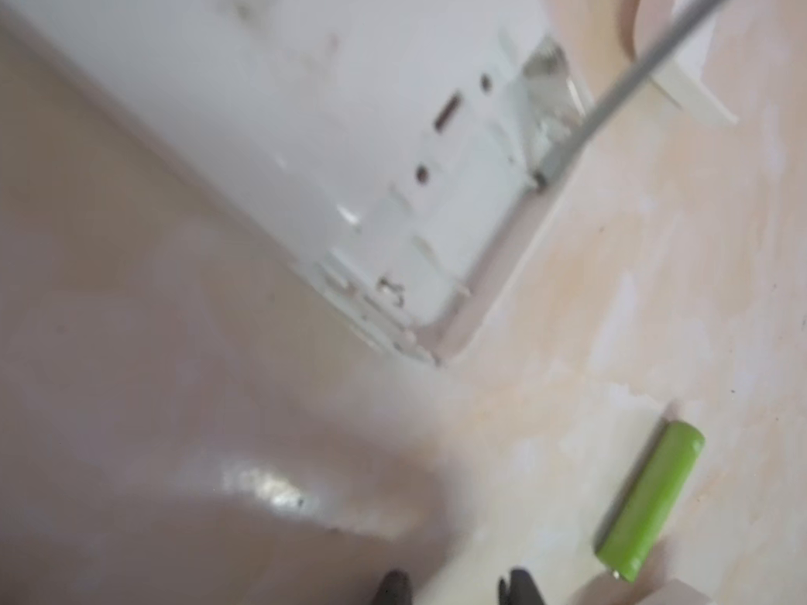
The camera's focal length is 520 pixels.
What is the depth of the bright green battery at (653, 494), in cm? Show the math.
Physical size ~ 4.3 cm
Edges: (613, 571), (691, 425)
Apparent size = sqrt((691 - 613)**2 + (571 - 425)**2) = 166 px
Depth = focal length * physical size / apparent size = 520 * 4.3 / 166 = 13.5 cm
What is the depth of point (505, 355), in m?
0.105
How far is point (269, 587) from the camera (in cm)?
8.1
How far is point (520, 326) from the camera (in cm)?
10.6
